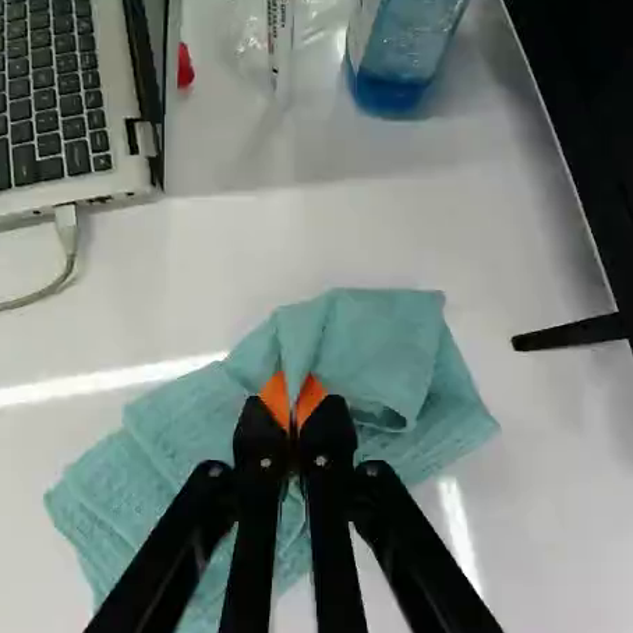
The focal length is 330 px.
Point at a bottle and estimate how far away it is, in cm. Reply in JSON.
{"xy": [402, 49], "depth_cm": 21.3}
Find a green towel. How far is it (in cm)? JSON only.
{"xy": [158, 435], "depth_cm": 18.9}
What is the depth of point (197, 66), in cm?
26.2
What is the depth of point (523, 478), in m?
0.215
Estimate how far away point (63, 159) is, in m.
0.228
